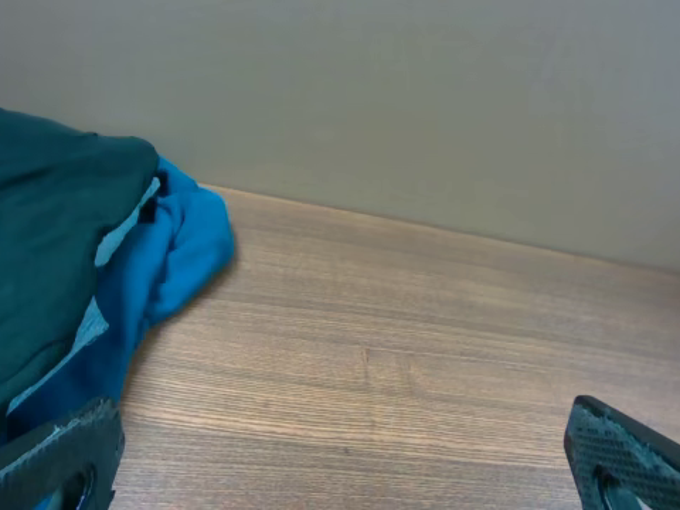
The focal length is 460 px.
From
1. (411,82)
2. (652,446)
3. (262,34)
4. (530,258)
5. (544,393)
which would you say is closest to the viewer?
(652,446)

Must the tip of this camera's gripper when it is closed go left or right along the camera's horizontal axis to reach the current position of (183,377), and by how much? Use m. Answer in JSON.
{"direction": "left", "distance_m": 0.110}

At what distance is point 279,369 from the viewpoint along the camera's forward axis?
34.9 cm

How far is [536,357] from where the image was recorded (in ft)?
1.426

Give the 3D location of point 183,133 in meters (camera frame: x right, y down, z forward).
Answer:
(-0.193, -0.150, 0.571)

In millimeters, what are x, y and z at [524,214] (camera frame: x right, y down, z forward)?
(262, -57, 647)

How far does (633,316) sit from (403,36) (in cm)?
43.5

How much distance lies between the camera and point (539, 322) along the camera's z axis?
49.3 centimetres

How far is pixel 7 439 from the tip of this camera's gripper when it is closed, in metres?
0.223

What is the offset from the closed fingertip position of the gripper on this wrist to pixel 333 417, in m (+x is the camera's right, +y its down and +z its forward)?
(-0.005, 0.079, 0.225)

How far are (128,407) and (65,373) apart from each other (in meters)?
0.042

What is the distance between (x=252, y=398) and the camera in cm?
31.8

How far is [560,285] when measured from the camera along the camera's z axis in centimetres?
58.1

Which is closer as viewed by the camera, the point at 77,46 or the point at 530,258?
the point at 77,46

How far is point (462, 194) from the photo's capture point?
0.627 meters

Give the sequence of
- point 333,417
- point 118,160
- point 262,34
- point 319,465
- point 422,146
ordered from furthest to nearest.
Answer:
point 422,146 > point 262,34 > point 118,160 > point 333,417 > point 319,465

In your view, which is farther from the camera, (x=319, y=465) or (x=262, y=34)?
(x=262, y=34)

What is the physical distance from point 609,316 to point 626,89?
0.277 meters

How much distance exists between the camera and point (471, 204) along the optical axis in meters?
0.636

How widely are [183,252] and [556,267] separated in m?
0.492

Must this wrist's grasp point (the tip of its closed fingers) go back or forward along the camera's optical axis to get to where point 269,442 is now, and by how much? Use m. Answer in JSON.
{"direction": "forward", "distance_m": 0.196}

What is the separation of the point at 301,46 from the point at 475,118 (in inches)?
8.97

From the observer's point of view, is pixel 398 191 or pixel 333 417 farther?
pixel 398 191

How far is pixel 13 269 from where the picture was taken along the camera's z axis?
11.05 inches

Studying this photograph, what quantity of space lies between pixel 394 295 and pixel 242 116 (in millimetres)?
286

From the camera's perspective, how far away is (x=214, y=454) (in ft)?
0.906

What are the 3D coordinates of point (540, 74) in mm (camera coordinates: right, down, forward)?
(238, -215, 539)
